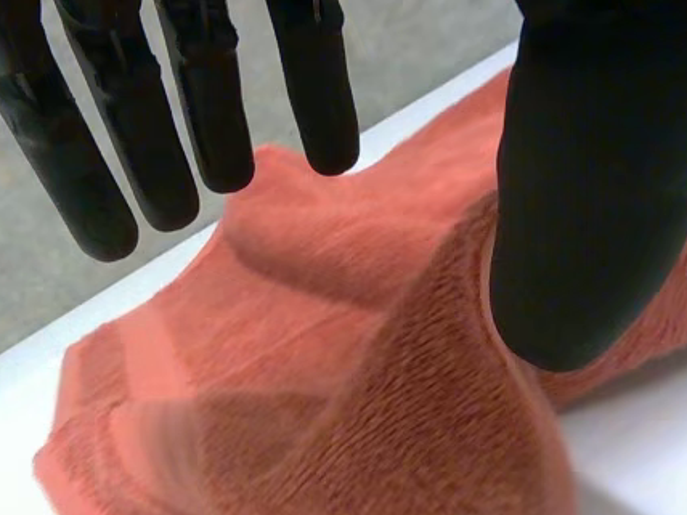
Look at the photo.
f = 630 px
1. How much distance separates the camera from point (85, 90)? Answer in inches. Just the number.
23.1
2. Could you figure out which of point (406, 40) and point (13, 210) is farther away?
point (406, 40)
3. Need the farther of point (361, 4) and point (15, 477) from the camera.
point (361, 4)
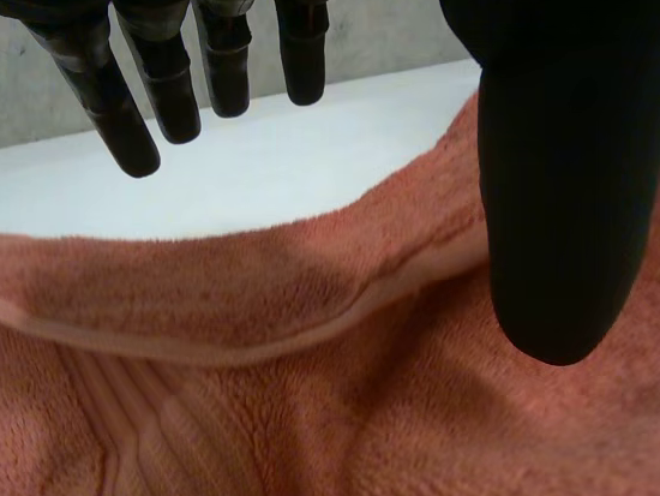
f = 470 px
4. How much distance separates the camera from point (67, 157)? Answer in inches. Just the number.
19.5
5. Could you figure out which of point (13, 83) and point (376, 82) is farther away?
point (376, 82)
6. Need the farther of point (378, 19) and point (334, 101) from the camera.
point (378, 19)
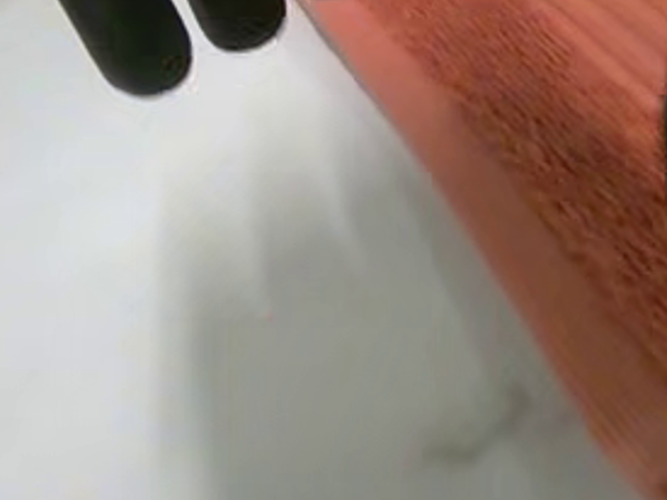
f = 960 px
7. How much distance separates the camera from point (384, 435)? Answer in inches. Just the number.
6.2
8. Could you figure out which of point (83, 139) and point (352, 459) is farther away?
point (83, 139)
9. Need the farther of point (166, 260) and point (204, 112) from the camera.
point (204, 112)
